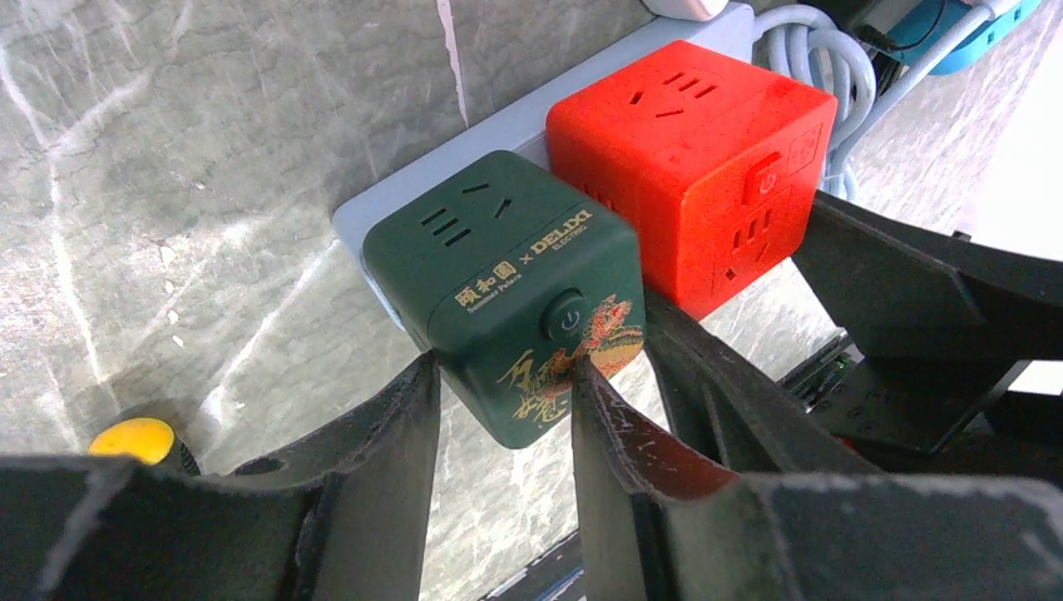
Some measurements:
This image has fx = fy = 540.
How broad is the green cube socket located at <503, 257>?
2 inches
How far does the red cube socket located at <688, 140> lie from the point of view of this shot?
6 inches
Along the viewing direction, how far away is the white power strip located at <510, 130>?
7 inches
